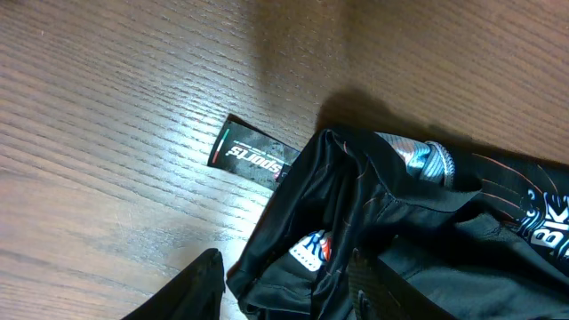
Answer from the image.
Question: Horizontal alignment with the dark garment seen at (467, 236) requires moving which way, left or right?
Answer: right

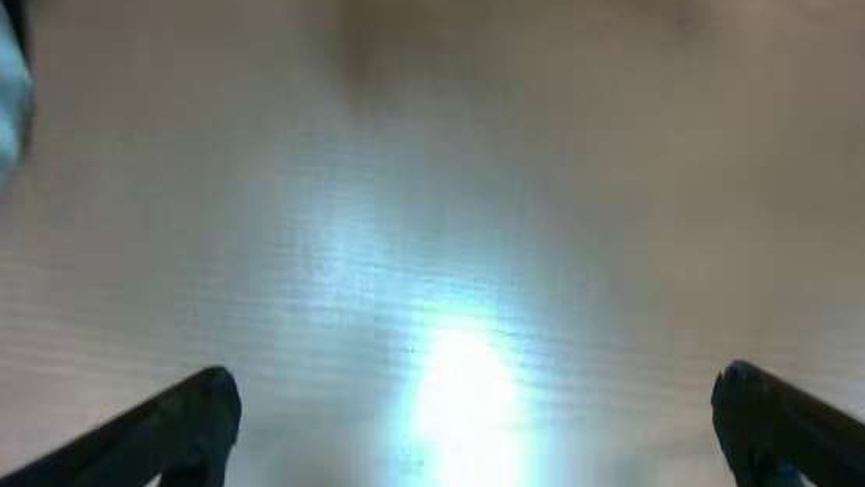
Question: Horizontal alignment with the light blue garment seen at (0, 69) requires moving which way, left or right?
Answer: left

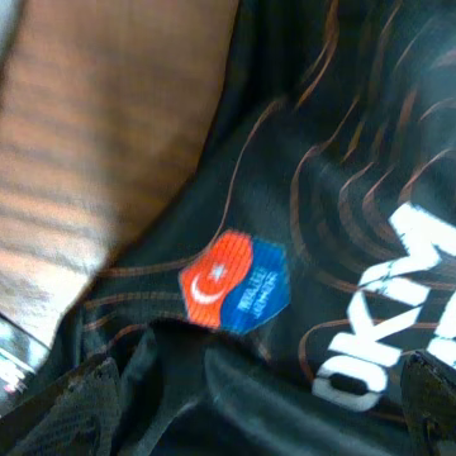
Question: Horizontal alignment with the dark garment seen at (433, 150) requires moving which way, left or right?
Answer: right

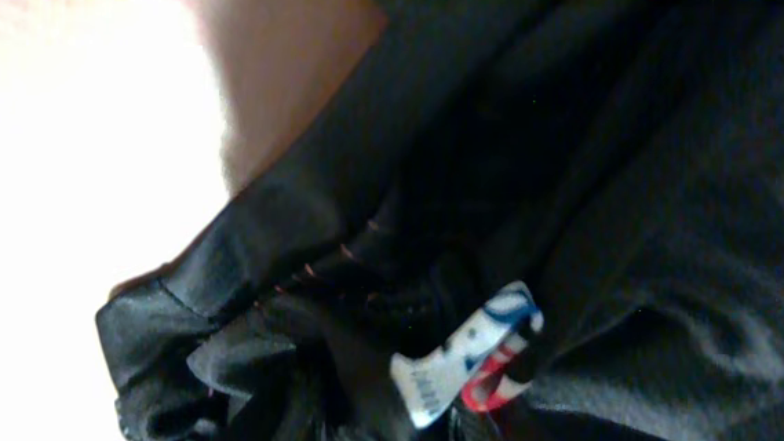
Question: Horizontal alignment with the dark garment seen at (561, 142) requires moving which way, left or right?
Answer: right

